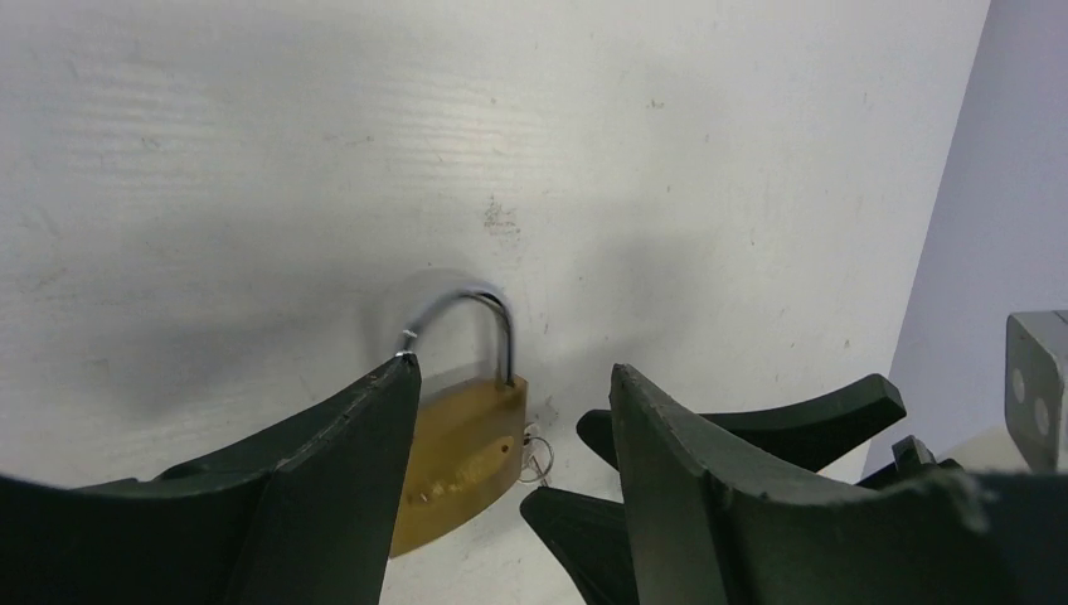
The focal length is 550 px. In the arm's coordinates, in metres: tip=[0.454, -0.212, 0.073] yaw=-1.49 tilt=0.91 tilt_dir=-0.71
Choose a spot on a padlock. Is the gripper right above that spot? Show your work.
Padlock: at (465, 456)
Where the gripper would land: (402, 319)
Gap right in the image ≈ 0.012 m
Gap up in the image ≈ -0.051 m
Image right, in the arm's axes = (cos(yaw), sin(yaw)) = (cos(-1.49), sin(-1.49)) = (0.081, -0.997)
Image up, in the arm's axes = (-sin(yaw), cos(yaw)) = (0.997, 0.081)
Move = gap right * image right + gap up * image up = 0.012 * (0.081, -0.997) + (-0.051) * (0.997, 0.081) = (-0.050, -0.016) m
Goal = tip + move = (0.454, -0.212) + (-0.050, -0.016) = (0.404, -0.228) m
Distance to move = sqrt((-0.050)^2 + (-0.016)^2) = 0.052 m
Lined up (within 0.02 m)? 0.052 >= 0.02, so no
